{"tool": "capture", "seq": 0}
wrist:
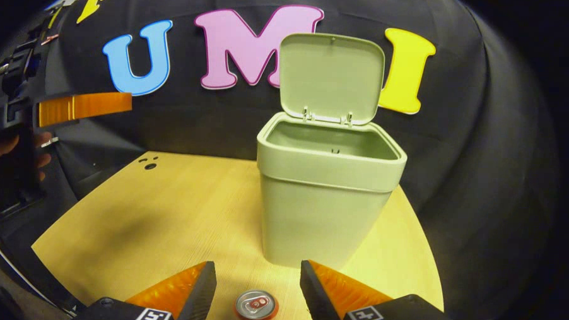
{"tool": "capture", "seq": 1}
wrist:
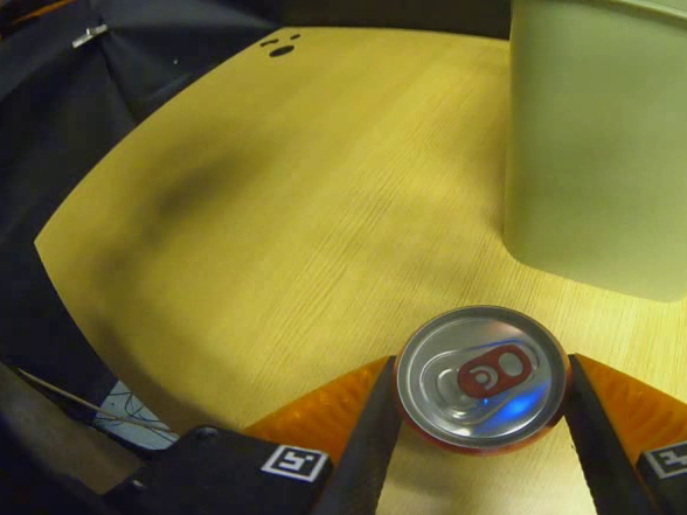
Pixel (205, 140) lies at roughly 51 cm from the camera.
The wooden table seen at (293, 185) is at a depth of 39 cm.
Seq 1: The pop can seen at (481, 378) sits 12 cm from the camera.
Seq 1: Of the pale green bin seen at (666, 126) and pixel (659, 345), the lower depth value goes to the pale green bin seen at (666, 126).
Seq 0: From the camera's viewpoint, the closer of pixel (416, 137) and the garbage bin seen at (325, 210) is the garbage bin seen at (325, 210).
